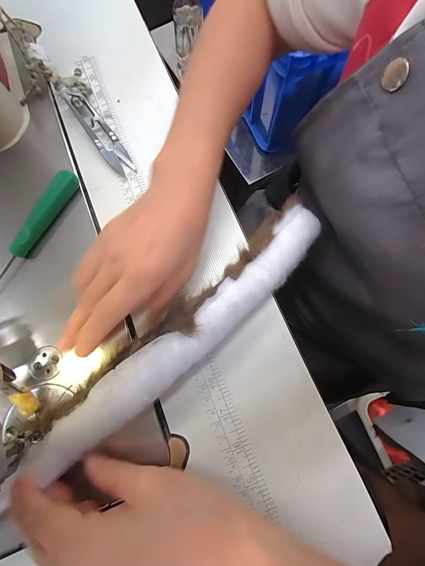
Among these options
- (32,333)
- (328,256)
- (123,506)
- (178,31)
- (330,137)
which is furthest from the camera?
(178,31)

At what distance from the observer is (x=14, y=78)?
0.902ft

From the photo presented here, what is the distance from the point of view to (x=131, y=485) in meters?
0.160

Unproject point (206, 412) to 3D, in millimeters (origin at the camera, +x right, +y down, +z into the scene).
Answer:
(-5, 101, 205)

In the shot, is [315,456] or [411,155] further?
[315,456]

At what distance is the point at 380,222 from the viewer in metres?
0.171

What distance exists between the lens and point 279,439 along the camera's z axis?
0.199 meters

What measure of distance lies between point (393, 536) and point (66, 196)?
1.220 ft

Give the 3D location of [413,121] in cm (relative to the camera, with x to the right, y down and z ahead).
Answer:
(11.3, -9.1, 14.8)

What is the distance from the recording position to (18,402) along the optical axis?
19.2 centimetres

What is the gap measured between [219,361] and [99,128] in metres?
0.252

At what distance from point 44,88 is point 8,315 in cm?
23.8

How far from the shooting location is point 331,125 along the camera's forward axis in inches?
7.20

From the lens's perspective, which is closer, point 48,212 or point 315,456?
point 315,456

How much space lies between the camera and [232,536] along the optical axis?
0.144 m

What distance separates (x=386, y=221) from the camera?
169mm

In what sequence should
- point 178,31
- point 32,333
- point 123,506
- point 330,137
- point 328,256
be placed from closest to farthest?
point 123,506 < point 330,137 < point 32,333 < point 328,256 < point 178,31

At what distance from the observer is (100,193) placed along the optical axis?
0.818ft

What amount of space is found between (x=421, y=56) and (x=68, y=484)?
13.39 inches

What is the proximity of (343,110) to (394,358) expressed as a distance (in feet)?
0.642

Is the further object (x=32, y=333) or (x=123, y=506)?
(x=32, y=333)

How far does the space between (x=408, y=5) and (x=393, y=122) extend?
0.077 meters

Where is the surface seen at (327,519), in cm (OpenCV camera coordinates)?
(8.2, 16.9, 18.8)
